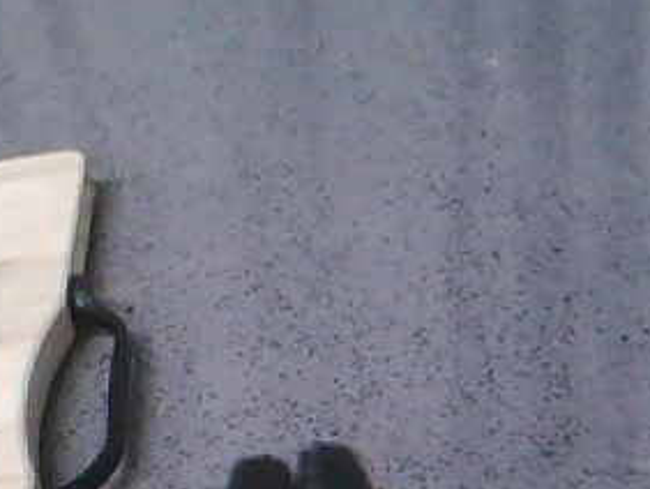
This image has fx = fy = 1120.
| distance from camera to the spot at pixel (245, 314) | 0.376m |
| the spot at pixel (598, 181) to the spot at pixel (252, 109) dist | 0.159m |
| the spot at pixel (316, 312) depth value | 0.372m |
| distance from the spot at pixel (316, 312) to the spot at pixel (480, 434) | 0.078m |
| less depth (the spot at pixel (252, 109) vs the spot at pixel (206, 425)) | the spot at pixel (206, 425) |
